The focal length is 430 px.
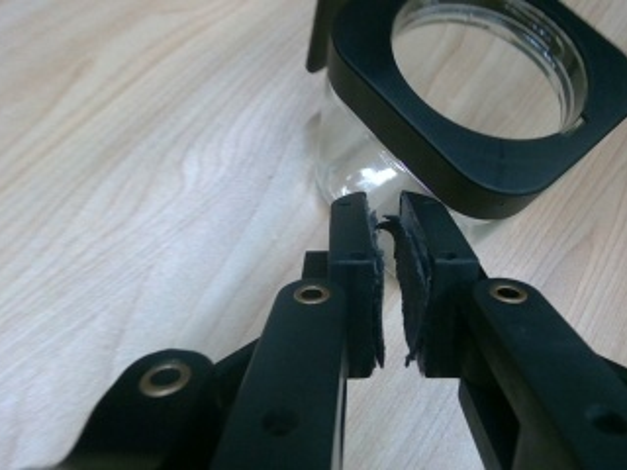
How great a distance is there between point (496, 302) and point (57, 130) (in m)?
0.194

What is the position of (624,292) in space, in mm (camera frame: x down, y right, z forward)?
(25, 136, 173)

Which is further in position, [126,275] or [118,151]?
[118,151]

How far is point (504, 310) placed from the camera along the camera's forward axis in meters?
0.068

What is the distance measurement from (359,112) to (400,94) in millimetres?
13

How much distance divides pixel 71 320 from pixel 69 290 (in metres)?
0.011

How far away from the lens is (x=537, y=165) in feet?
0.324

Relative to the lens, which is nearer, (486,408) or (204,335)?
(486,408)

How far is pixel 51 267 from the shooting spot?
0.167 meters

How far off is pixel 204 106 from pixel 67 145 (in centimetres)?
5.9

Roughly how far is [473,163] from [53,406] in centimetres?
15.2

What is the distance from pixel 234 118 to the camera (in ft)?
0.652

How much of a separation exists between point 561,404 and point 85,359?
153 millimetres

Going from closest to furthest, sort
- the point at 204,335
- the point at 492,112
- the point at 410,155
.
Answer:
the point at 410,155
the point at 204,335
the point at 492,112

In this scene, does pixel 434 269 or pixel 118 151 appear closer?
pixel 434 269

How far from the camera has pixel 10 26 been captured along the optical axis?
0.213 meters

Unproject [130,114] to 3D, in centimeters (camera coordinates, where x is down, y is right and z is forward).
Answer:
(-5.4, -8.1, 19.7)

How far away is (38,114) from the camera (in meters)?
0.194

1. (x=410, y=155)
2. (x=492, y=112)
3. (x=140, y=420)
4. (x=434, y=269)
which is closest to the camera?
(x=140, y=420)

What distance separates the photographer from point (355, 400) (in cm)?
15.2

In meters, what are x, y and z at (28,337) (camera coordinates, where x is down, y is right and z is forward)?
(0.036, -0.099, 0.157)

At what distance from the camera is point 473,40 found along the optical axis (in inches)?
9.04

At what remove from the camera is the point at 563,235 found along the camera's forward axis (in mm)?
183
